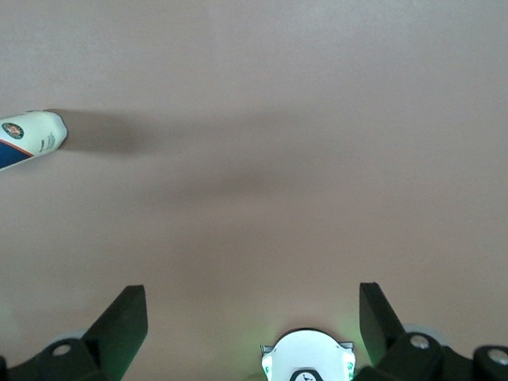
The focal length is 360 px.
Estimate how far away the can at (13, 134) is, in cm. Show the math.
Real size ≈ 6.8 cm
Endpoints: (7, 117), (23, 161)
Apparent size = √((23 - 7)² + (161 - 117)²) = 47 px
Depth = focal length × real size / apparent size = 360 × 6.8 / 47 = 52.1 cm
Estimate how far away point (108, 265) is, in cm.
71.1
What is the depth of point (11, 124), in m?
0.523
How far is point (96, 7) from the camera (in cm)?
57.7
